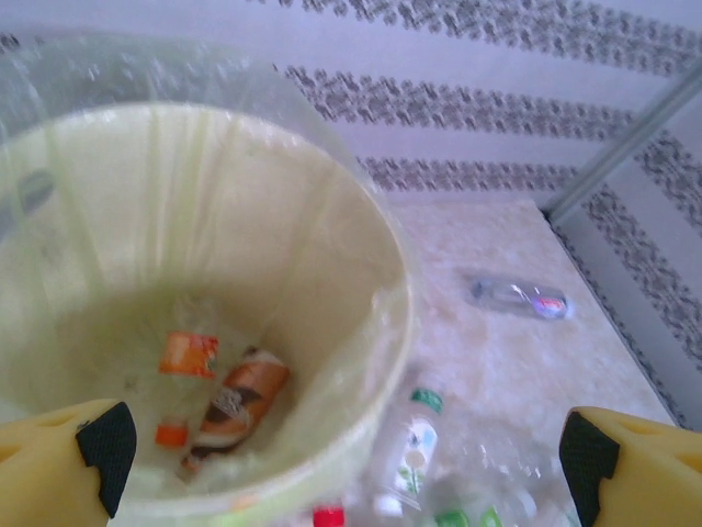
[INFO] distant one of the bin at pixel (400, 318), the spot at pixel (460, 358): The spot at pixel (460, 358).
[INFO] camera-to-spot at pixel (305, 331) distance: 432 mm.
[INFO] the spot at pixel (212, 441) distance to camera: 422 mm.
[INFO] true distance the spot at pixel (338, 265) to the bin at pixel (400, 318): 111 mm.
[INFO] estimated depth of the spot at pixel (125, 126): 298 mm.
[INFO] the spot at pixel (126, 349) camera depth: 470 mm.
